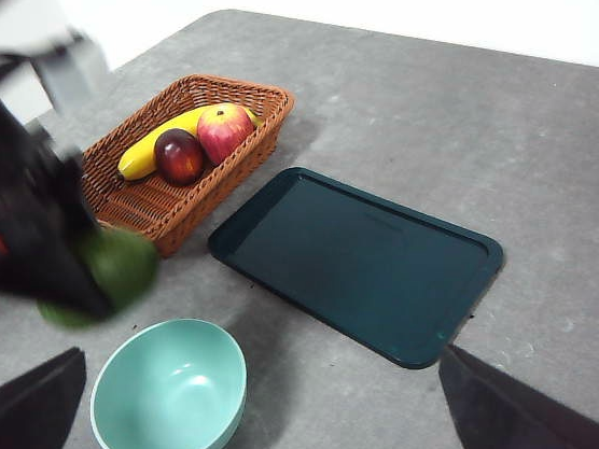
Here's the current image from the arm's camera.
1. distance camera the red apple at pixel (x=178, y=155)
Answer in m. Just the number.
0.571
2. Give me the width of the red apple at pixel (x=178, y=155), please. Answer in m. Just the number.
0.058
